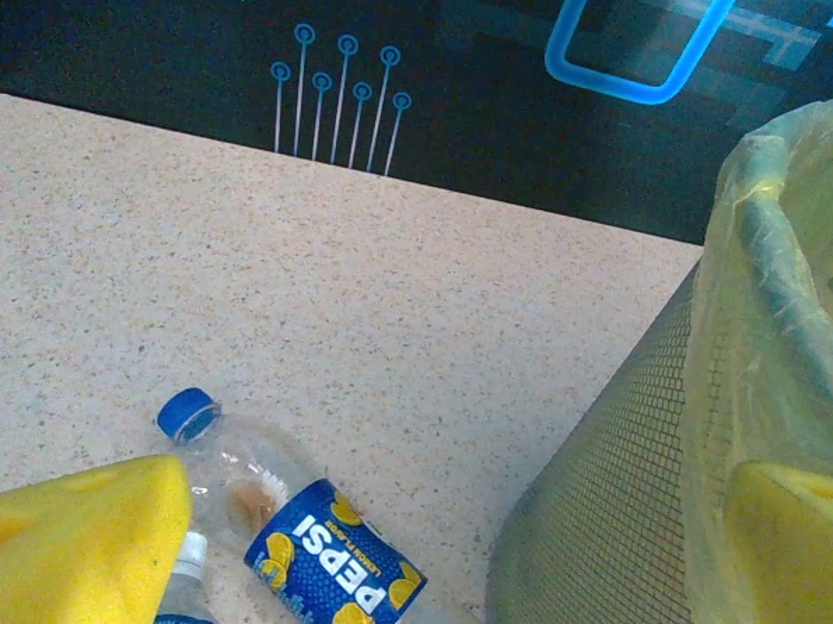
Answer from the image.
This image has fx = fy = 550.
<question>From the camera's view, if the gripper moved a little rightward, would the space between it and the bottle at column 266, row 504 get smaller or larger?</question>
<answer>larger</answer>
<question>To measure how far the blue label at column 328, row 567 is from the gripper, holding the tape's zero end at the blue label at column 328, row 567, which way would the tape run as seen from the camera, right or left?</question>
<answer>right</answer>
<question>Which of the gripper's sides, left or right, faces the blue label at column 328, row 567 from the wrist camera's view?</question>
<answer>left</answer>
